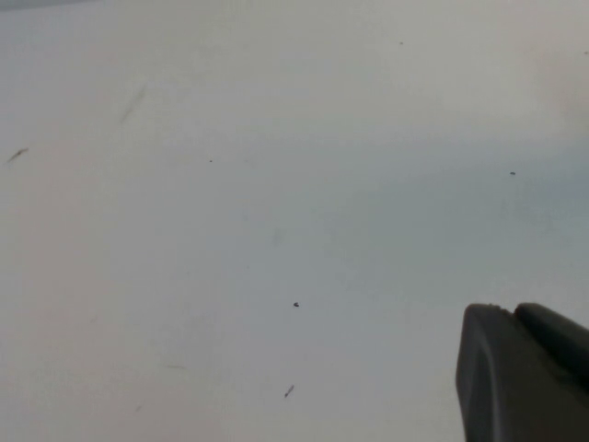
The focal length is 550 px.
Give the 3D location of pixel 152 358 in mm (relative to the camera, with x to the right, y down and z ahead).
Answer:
(-64, 61, 259)

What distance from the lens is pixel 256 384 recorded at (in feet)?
0.80

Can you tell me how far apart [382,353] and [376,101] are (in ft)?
0.64

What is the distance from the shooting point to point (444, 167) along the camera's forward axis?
326mm

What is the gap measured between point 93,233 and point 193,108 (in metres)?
0.12

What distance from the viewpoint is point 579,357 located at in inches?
3.49

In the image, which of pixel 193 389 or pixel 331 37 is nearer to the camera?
pixel 193 389

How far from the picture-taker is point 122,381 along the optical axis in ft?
0.83

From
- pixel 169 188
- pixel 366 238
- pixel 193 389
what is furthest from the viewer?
pixel 169 188

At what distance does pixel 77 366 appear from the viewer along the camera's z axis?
0.26 meters

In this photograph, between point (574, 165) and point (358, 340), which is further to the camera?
point (574, 165)

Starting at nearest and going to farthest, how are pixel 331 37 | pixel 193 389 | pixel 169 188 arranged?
pixel 193 389 < pixel 169 188 < pixel 331 37

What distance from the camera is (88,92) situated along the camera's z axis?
16.77 inches

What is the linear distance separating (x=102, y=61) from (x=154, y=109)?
0.09 m

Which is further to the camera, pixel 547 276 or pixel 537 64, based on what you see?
pixel 537 64

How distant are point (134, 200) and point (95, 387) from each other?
126mm

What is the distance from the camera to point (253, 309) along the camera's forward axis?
0.27 m

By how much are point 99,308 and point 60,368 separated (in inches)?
1.39

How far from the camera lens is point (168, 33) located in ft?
1.52

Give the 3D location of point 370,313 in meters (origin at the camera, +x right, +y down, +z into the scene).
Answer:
(0.037, 0.040, 0.260)

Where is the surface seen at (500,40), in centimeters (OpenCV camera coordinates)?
(15.3, -13.8, 40.9)

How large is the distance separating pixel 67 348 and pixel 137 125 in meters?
0.18

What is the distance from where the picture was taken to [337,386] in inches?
9.32
